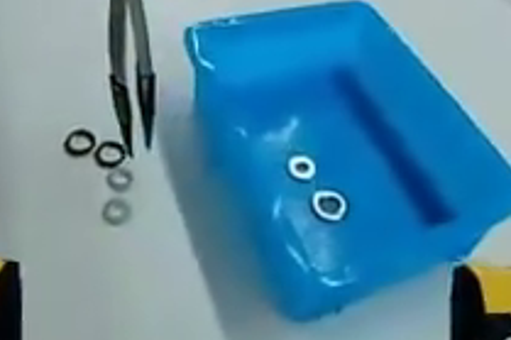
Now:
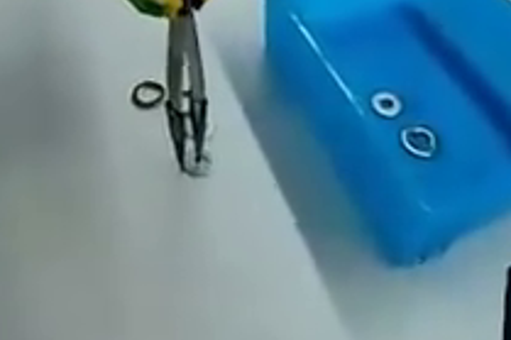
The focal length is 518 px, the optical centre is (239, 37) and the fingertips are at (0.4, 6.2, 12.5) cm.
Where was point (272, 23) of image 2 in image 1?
[201, 85]
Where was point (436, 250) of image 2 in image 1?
[333, 311]
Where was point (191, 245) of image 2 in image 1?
[106, 289]
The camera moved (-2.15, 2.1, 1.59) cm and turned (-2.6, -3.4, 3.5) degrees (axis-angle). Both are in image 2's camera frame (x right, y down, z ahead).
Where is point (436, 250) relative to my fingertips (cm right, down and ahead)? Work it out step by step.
In image 1: (333, 311)
Lens distortion: too large to triangulate
Depth ≈ 19.0 cm
Right of the camera ≈ 8.1 cm
Down from the camera ≈ 8.8 cm
From the fingertips = (right, down, depth) - fingertips = (8.1, 8.8, 19.0) - (0.4, 6.2, 12.5) = (7.7, 2.6, 6.5) cm
Between the fingers? no
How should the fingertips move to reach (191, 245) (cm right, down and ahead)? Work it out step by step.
In image 1: (106, 289)
Lens distortion: too large to triangulate
Depth ≈ 20.4 cm
Right of the camera ≈ -2.0 cm
Down from the camera ≈ 8.7 cm
From the fingertips = (right, down, depth) - fingertips = (-2.0, 8.7, 20.4) - (0.4, 6.2, 12.5) = (-2.4, 2.5, 7.9) cm
Between the fingers? no
